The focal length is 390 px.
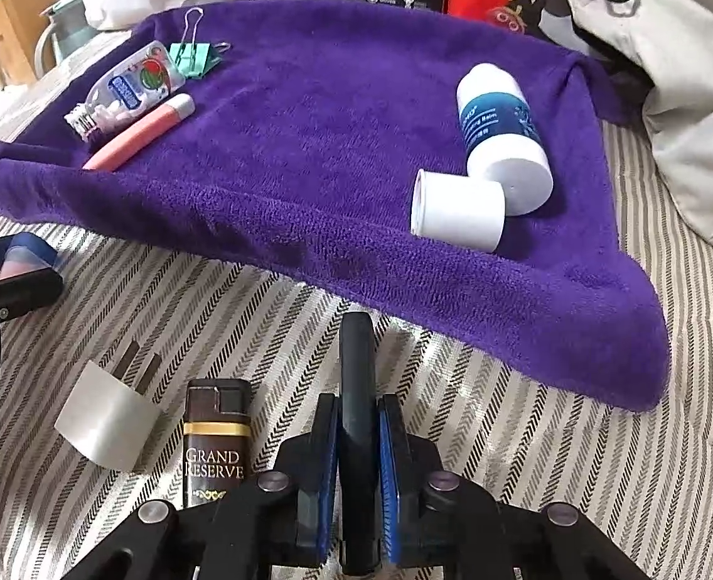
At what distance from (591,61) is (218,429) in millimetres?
282

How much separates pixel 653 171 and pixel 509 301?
19.5 cm

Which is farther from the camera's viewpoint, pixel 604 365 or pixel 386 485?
pixel 604 365

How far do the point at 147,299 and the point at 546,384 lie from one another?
16.3cm

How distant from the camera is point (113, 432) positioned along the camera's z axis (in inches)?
3.84

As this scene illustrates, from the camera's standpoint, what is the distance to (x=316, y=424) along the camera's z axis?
3.83 inches

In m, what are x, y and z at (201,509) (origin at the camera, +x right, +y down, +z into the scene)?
(-0.034, 0.048, 0.069)

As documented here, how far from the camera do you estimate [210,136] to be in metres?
0.192

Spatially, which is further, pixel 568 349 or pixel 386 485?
pixel 568 349

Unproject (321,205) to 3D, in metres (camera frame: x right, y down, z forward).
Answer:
(-0.015, -0.036, 0.164)

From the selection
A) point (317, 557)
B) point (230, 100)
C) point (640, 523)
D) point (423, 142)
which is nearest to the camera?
point (317, 557)

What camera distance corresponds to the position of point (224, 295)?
0.482ft

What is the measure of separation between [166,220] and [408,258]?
9.4 centimetres

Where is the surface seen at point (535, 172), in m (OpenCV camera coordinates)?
(0.070, -0.047, 0.136)

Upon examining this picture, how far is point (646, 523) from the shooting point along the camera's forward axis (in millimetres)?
96

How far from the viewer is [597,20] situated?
0.150 meters

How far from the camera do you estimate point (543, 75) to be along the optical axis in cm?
20.2

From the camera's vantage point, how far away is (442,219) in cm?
13.3

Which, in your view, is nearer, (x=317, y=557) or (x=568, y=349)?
(x=317, y=557)

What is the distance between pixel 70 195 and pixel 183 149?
6.8 centimetres

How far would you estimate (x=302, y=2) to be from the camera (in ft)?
0.750

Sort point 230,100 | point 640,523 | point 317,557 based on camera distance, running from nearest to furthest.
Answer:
point 317,557, point 640,523, point 230,100

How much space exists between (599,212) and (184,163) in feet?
0.644
